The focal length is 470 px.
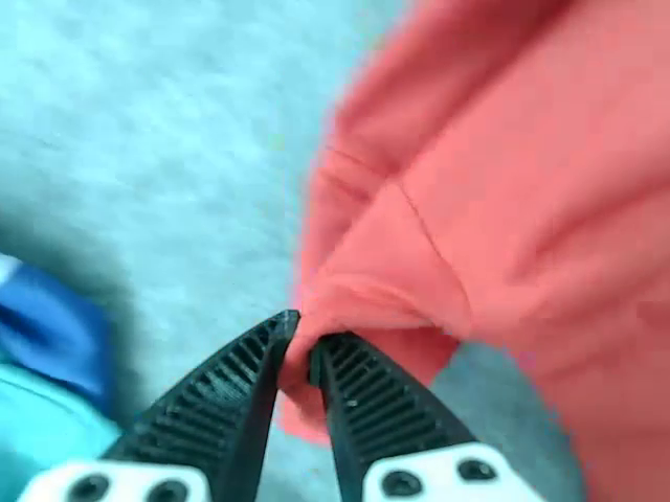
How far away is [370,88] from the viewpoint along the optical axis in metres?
0.151

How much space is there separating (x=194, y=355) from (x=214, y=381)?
7.9cm

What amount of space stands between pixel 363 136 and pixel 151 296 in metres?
0.094

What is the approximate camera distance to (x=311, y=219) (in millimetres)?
162

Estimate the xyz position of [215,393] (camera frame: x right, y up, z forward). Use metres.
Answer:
(-0.022, -0.029, 0.096)

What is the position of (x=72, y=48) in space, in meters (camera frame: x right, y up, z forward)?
(-0.087, 0.069, 0.166)

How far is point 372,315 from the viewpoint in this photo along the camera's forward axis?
0.415 ft

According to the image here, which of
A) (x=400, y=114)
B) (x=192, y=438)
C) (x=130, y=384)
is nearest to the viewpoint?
(x=192, y=438)

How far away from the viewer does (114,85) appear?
166 millimetres

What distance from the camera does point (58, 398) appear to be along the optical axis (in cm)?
15.4

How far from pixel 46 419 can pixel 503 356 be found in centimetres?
15.6

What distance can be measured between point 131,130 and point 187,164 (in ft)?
0.075

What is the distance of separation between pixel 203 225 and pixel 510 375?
122 millimetres

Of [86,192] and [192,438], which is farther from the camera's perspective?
[86,192]

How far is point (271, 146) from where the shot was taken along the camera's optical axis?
16.6 centimetres

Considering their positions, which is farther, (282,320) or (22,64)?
(22,64)

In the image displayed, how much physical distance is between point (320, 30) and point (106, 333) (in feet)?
0.422

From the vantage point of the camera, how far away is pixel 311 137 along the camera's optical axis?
0.544 ft

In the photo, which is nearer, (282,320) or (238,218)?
(282,320)

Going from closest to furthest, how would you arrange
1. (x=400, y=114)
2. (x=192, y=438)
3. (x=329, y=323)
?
(x=192, y=438) < (x=329, y=323) < (x=400, y=114)

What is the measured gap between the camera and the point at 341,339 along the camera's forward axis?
0.119 metres

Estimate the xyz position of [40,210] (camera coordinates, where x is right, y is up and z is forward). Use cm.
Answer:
(-10.1, 1.3, 17.1)

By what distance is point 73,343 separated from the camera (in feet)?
0.518
